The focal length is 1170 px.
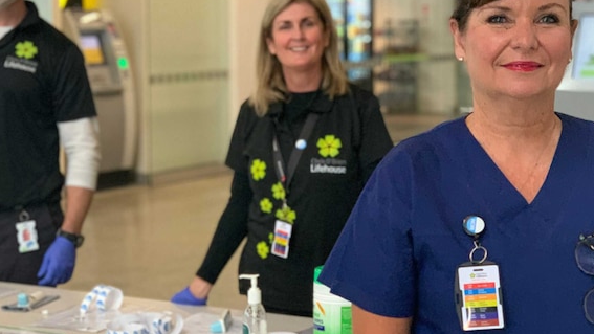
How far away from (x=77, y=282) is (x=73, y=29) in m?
3.88

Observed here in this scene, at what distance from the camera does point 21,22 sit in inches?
148

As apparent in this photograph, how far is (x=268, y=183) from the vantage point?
3383 millimetres

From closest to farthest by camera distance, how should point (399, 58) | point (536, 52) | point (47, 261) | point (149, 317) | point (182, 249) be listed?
1. point (536, 52)
2. point (149, 317)
3. point (47, 261)
4. point (182, 249)
5. point (399, 58)

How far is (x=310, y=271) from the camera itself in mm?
3341

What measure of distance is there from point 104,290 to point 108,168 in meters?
7.48

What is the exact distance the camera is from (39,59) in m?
3.72

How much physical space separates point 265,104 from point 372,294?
63.0 inches

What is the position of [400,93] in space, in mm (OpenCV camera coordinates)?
(1387, -981, 15638)

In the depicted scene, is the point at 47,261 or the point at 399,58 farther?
the point at 399,58

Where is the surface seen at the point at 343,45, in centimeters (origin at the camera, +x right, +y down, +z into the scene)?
(57, -152, 1458)

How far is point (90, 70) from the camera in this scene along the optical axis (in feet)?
33.9

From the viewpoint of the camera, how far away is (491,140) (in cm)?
191

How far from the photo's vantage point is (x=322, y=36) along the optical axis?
3.42 meters

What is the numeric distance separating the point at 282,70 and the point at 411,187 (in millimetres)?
1690

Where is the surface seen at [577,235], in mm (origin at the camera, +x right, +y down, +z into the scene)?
(441, 107, 1837)

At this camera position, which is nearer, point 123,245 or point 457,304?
point 457,304

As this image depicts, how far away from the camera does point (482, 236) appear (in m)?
1.83

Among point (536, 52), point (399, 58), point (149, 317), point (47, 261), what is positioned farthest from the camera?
point (399, 58)

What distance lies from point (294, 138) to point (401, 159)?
4.95ft

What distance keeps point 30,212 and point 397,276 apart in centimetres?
211

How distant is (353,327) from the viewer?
195 cm

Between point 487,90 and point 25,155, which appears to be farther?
point 25,155
